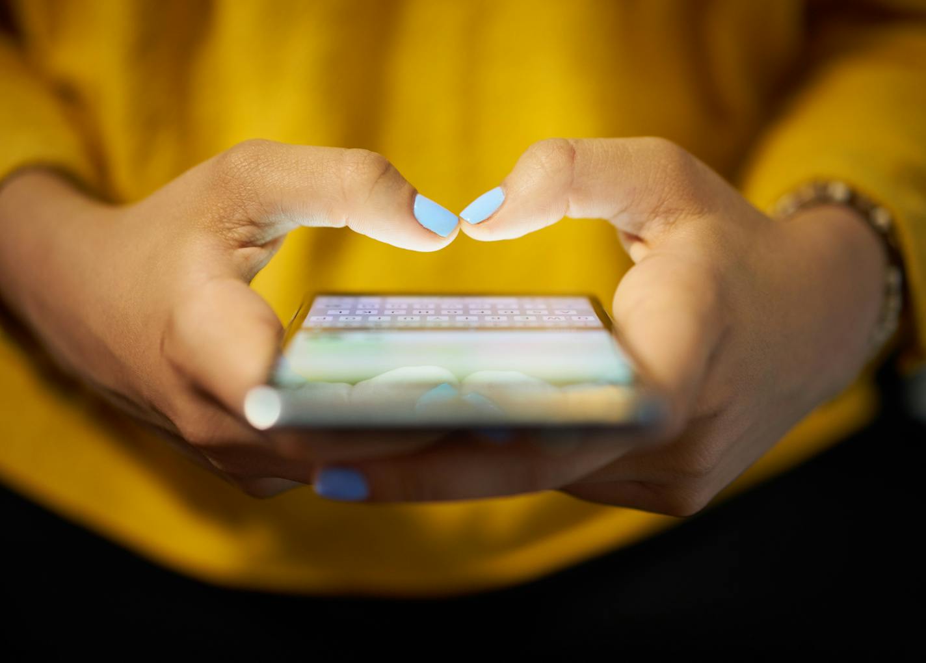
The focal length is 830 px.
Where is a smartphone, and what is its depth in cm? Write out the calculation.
Pixel: (452, 366)
Edges: (277, 363), (641, 366)
Apparent size = √((641 − 277)² + (366 − 363)²) = 364 px
Actual size ≈ 6.9 cm
Distance from the camera = focal length × actual size / apparent size = 830 × 6.9 / 364 = 15.7 cm
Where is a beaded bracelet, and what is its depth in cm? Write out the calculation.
Pixel: (876, 223)
Edges: (819, 181), (898, 325)
Apparent size = √((898 − 819)² + (325 − 181)²) = 164 px
Actual size ≈ 4.5 cm
Distance from the camera = focal length × actual size / apparent size = 830 × 4.5 / 164 = 22.8 cm
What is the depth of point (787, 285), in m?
0.20
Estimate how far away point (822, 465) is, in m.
0.28
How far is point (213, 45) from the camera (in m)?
0.20
